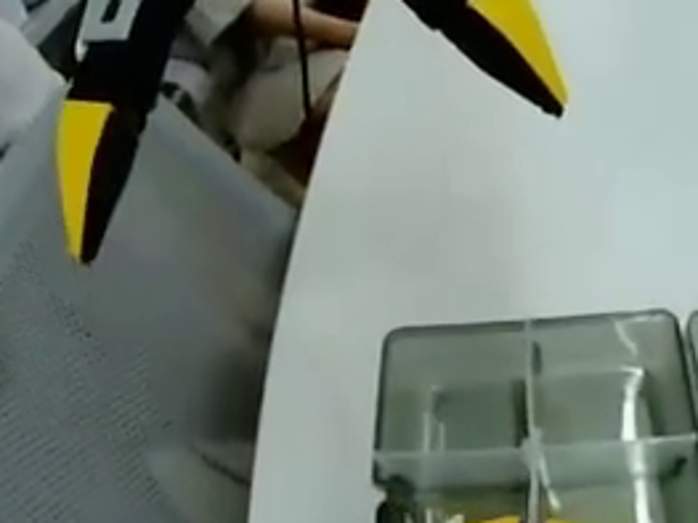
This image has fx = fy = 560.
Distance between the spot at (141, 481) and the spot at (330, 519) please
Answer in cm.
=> 9.3 centimetres
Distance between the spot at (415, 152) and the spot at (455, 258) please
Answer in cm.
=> 9.1 centimetres
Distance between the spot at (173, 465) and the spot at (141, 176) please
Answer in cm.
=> 14.4 centimetres
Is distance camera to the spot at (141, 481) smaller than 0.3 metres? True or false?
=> true
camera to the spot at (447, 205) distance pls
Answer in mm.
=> 314 millimetres
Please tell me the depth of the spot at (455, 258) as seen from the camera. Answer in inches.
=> 11.4 inches
